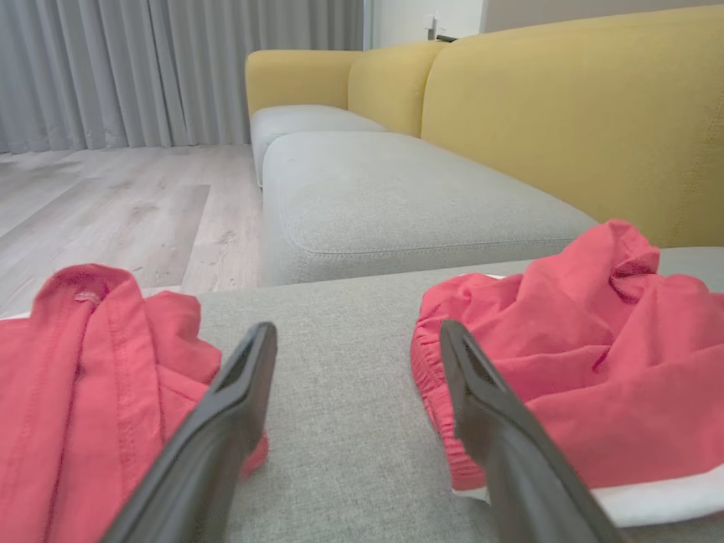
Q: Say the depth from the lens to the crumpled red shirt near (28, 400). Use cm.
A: 14.3 cm
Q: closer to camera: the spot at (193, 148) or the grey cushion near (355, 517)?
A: The grey cushion near (355, 517)
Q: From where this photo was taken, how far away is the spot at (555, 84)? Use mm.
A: 893 mm
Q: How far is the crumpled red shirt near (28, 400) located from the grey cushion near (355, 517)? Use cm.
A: 13.7 cm
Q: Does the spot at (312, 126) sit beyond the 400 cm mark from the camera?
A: No
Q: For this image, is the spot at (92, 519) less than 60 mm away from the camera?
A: No
